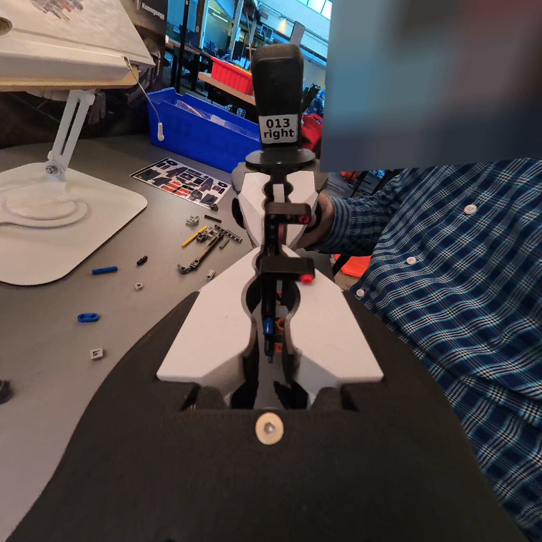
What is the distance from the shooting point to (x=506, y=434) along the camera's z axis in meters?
0.186

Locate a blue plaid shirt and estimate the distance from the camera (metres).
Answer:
[457, 293], 0.223 metres

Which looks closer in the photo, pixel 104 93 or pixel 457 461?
pixel 457 461

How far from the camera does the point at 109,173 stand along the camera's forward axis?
1.324 ft

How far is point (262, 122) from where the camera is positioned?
0.232 meters

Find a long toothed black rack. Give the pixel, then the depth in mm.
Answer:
[202, 255], 331 mm

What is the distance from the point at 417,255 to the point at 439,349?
0.111 meters

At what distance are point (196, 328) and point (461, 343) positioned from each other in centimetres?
23.8

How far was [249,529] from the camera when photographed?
37 mm

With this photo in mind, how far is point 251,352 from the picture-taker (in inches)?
2.83

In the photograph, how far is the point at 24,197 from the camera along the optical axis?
27.9 cm

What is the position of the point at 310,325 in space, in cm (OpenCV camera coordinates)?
(1.4, 1.9, 7.9)

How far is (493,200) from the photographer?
0.218 m

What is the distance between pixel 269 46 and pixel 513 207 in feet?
0.821

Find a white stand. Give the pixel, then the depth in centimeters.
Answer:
[58,217], 28.0 centimeters

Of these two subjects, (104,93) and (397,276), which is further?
(104,93)

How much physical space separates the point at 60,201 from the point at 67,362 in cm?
22.5

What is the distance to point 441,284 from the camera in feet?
0.772

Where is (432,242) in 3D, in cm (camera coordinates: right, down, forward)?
(18.2, -3.2, 25.5)

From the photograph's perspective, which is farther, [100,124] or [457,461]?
[100,124]
